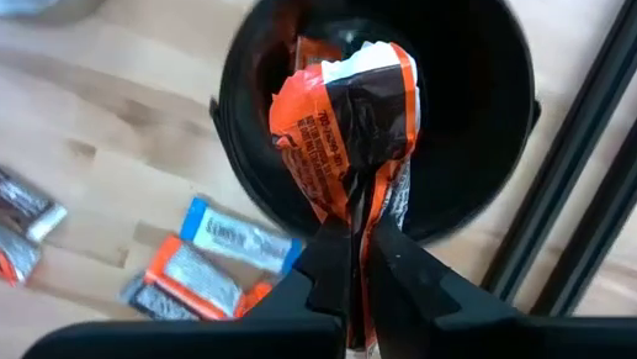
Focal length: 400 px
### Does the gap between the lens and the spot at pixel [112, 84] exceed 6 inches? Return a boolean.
true

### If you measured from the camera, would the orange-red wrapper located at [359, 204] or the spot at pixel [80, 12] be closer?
the orange-red wrapper located at [359, 204]

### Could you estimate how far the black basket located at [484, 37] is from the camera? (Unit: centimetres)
20.6 centimetres

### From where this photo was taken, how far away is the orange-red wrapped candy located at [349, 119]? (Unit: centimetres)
9.8 centimetres

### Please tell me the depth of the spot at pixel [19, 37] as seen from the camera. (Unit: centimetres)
28.3 centimetres

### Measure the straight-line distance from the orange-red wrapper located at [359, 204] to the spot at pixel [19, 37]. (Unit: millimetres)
303 millimetres

